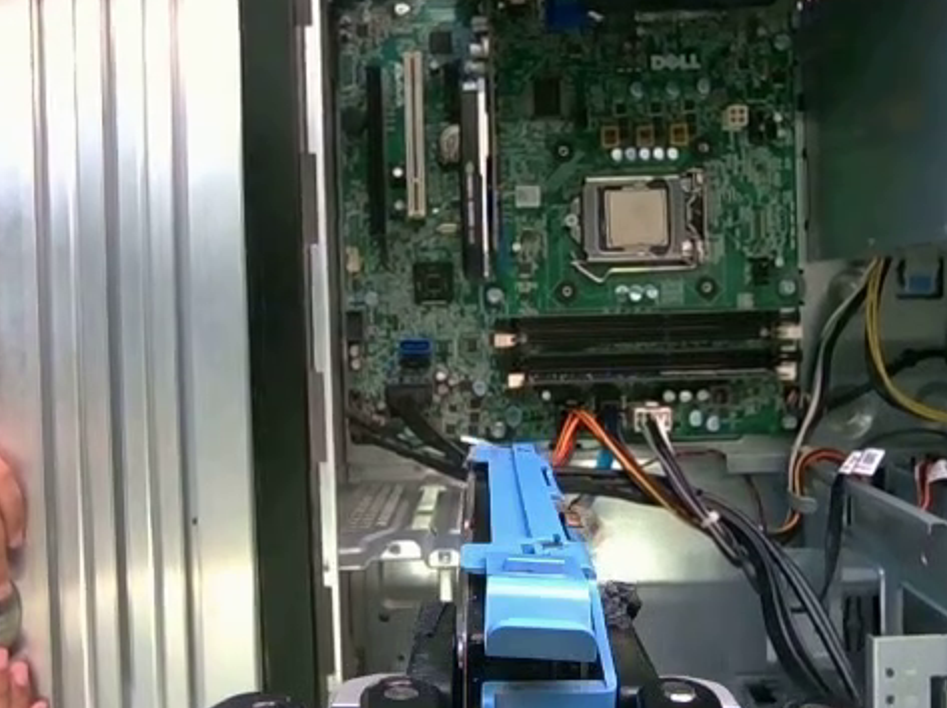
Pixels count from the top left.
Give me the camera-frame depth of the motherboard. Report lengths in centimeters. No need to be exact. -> 42 centimetres
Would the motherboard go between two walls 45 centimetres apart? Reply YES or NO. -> YES
